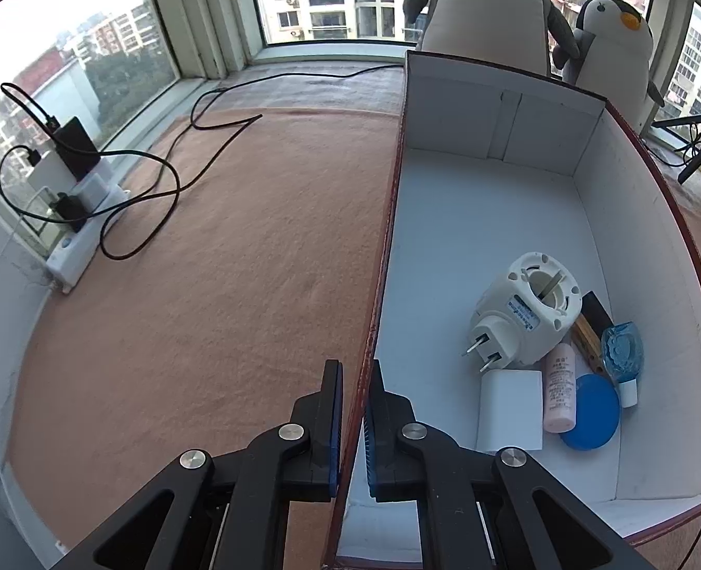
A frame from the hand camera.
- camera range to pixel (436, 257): 22.4 centimeters
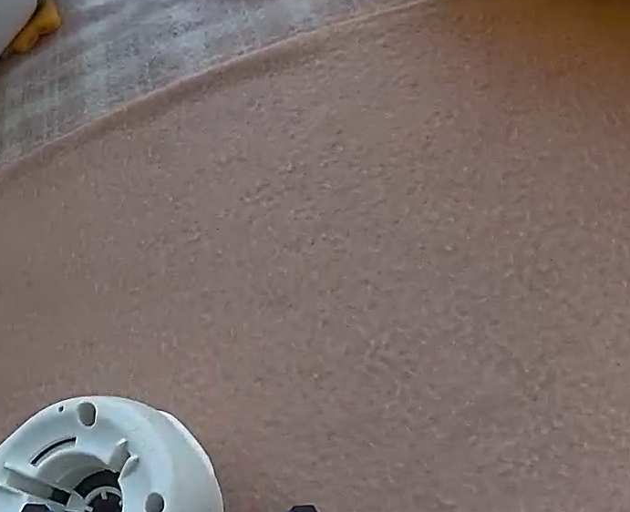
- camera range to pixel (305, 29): 21.2 centimeters
